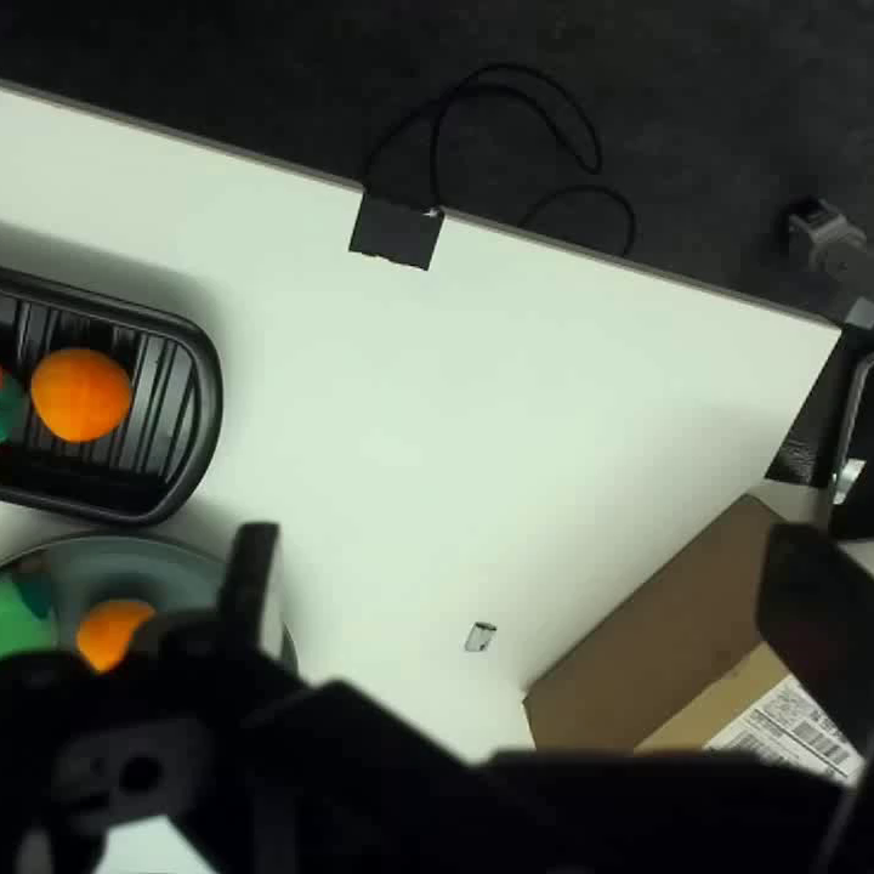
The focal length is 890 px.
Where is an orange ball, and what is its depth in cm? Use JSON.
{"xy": [80, 386], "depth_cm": 52.5}
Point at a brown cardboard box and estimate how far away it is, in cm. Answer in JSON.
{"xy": [674, 665], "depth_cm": 60.7}
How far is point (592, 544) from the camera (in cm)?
65.9
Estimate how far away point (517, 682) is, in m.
0.725
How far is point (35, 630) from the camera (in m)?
0.601
